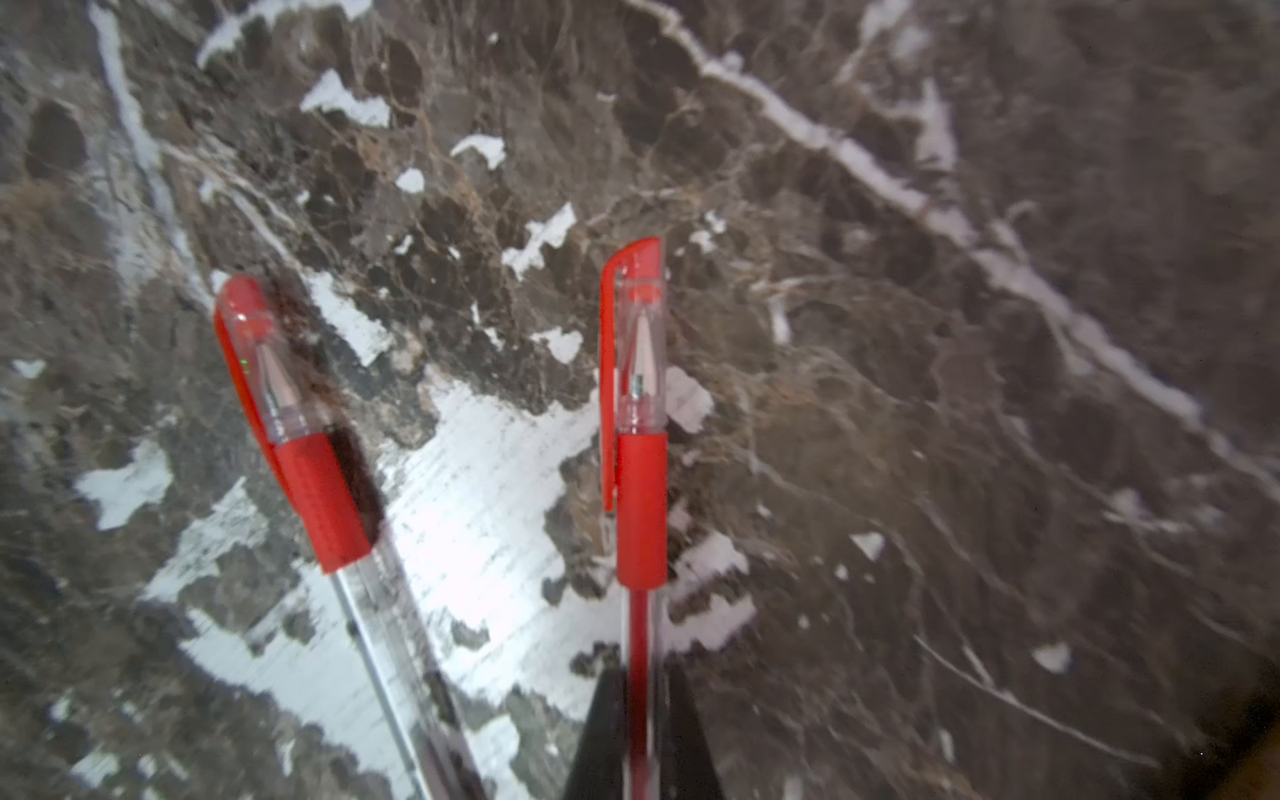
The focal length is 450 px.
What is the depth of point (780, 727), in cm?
11.1
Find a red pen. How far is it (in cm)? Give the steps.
Position in the image: (287, 415)
Edge pixels: (224, 286), (356, 561)
Apparent span = √((356 - 224)² + (561 - 286)²) = 305 px
Real span ≈ 6.5 cm
Distance = focal length · real span / apparent span = 450 · 6.5 / 305 = 9.6 cm
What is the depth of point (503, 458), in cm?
11.0
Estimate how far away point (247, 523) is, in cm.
11.1
